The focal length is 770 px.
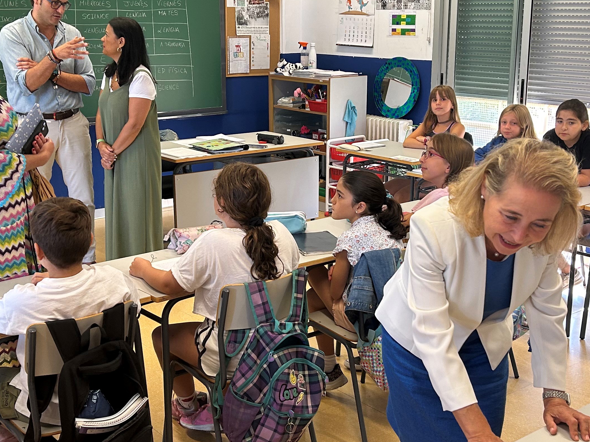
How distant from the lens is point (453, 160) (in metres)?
3.68

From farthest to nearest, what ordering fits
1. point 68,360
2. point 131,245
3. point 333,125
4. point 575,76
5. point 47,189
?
point 333,125
point 575,76
point 131,245
point 47,189
point 68,360

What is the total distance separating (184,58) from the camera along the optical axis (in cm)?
683

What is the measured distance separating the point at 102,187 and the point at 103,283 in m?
4.21

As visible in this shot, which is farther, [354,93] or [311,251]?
[354,93]

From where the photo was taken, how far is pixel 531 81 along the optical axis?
238 inches

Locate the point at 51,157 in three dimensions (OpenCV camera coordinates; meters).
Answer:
(-1.21, -0.32, 3.85)

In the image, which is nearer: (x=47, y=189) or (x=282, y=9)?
(x=47, y=189)

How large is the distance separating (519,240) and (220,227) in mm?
1410

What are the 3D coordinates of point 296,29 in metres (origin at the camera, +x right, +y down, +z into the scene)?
(0.02, -1.93, 7.66)

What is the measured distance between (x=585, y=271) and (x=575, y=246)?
3.05ft

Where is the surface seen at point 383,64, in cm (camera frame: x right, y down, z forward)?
(81, -143, 691)

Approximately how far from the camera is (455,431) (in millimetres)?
1865

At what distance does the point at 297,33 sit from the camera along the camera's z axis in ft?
25.2

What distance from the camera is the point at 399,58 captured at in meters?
6.76

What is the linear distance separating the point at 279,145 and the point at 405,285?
4110 mm

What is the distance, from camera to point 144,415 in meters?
2.40

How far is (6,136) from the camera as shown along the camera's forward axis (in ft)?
9.08

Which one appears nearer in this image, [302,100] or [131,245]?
[131,245]

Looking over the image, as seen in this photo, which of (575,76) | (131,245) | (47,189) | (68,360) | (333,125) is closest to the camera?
(68,360)

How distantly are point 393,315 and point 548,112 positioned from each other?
4.65 metres

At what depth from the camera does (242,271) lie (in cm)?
267

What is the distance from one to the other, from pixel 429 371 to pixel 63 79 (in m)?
3.63
